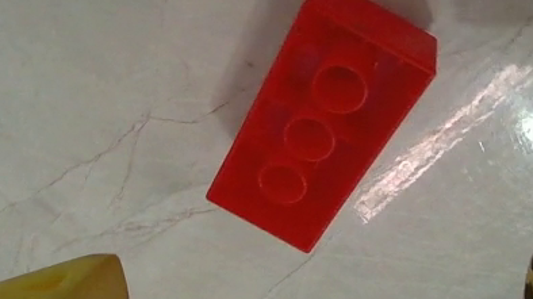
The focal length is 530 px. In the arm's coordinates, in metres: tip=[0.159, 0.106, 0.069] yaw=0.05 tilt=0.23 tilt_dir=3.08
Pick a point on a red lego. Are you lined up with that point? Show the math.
Red lego: pixel (353, 68)
Where the gripper would land: (359, 160)
Gap right in the picture ≈ -0.002 m
Gap up in the picture ≈ 0.024 m
Picture right, in the arm's axes = (cos(yaw), sin(yaw)) = (cos(0.05), sin(0.05)) = (0.999, 0.050)
Picture up, in the arm's axes = (-sin(yaw), cos(yaw)) = (-0.050, 0.999)
Move = gap right * picture right + gap up * picture up = -0.002 * (0.999, 0.050) + 0.024 * (-0.050, 0.999) = (-0.003, 0.024) m
Target = tip + move = (0.159, 0.106) + (-0.003, 0.024) = (0.156, 0.130) m
Length of the move = sqrt((-0.003)^2 + 0.024^2) = 0.024 m
Lined up (within 0.02 m)? 0.024 >= 0.02, so no
